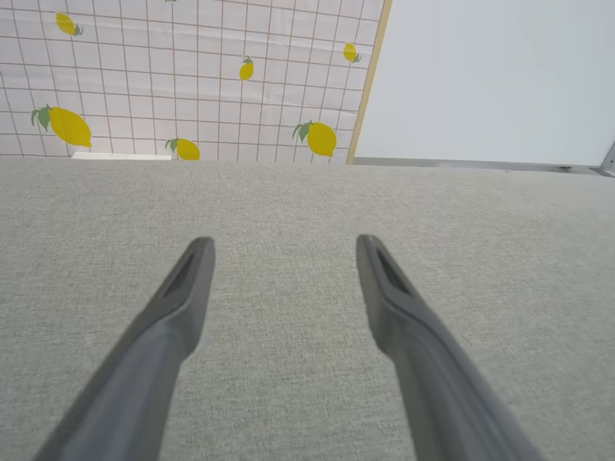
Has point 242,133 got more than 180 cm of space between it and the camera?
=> no
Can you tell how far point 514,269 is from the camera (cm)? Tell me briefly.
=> Approximately 27.9 cm.
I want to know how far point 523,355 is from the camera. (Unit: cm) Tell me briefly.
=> That's 21.4 cm.
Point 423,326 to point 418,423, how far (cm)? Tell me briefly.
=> ~1.8 cm
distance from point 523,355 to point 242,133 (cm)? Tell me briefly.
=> Looks like 76.0 cm.
